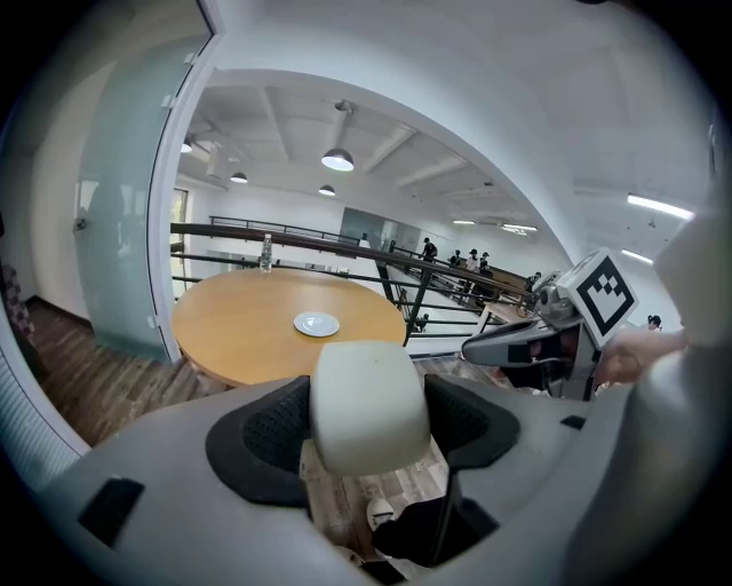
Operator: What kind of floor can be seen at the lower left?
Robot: Wood-look plank flooring
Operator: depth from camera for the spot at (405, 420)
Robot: 0.06 m
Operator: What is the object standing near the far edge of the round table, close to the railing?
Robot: It is a clear bottle.
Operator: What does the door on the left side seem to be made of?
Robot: Frosted glass
